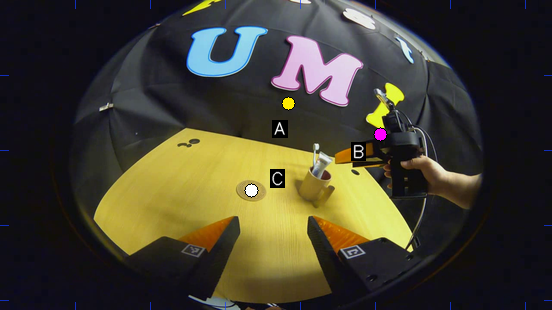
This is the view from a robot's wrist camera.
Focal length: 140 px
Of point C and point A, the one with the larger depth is point A.
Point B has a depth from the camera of 62.7 cm.
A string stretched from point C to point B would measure 76.6 cm.
